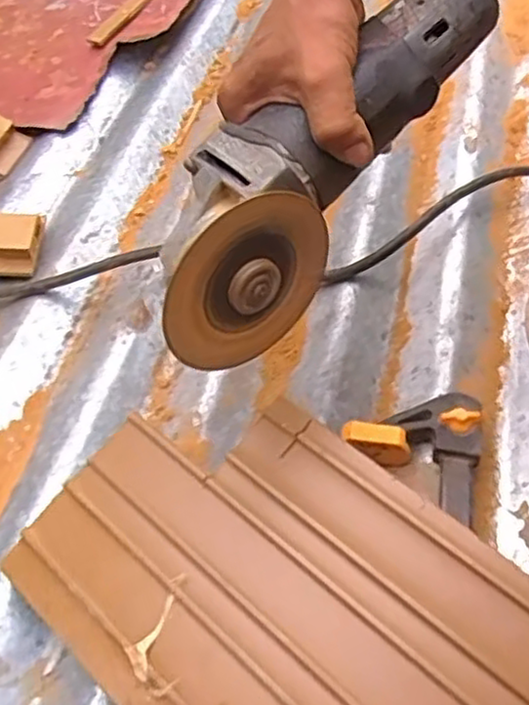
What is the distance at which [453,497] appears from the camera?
1.424 feet

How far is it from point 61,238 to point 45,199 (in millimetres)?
61

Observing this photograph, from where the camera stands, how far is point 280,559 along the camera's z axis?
1.319 ft

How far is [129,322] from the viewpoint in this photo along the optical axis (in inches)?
20.96

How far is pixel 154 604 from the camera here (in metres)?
0.398

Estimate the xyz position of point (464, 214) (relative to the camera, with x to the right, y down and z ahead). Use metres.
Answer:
(0.166, -0.116, 0.563)

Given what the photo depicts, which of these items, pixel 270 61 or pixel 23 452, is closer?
pixel 270 61

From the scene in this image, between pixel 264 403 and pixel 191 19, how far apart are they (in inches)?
18.49

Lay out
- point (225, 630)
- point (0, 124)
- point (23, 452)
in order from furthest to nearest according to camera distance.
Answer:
point (0, 124) → point (23, 452) → point (225, 630)

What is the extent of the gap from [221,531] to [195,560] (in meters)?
0.019

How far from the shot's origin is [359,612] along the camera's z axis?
0.385m

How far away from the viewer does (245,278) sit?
0.348m

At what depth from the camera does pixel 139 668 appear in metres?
0.386

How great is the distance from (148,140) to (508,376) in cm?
37.9

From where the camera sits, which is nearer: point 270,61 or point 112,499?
point 270,61

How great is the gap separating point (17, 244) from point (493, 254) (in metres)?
0.378

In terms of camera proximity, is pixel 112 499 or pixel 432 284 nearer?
pixel 112 499

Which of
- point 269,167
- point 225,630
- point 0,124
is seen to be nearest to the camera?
point 269,167

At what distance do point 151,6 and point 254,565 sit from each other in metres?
0.590

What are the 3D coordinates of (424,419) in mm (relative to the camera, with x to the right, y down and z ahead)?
(100, 37, 453)

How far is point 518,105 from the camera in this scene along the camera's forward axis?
0.637 meters

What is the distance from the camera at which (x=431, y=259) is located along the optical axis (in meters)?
0.546

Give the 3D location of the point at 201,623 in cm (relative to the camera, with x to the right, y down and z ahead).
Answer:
(-3.0, 12.9, 39.2)
